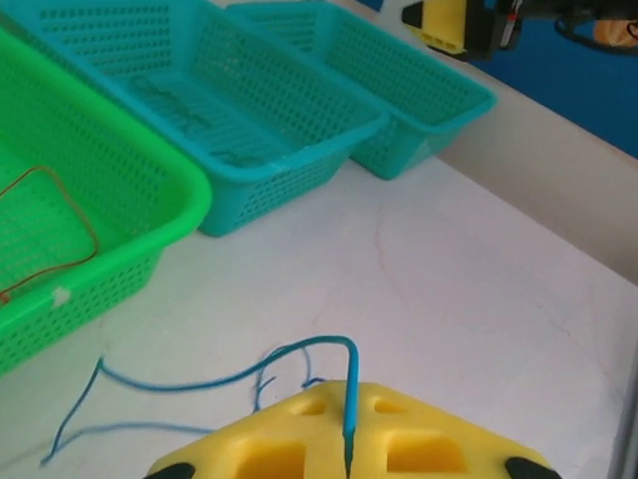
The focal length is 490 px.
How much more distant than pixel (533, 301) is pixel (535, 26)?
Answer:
About 4.6 inches
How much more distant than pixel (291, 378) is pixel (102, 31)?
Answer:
About 7.6 inches
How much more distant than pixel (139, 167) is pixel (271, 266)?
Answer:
About 2.7 inches
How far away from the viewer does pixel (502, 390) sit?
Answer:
About 17.2 inches
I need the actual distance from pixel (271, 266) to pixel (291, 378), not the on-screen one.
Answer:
About 4.7 inches
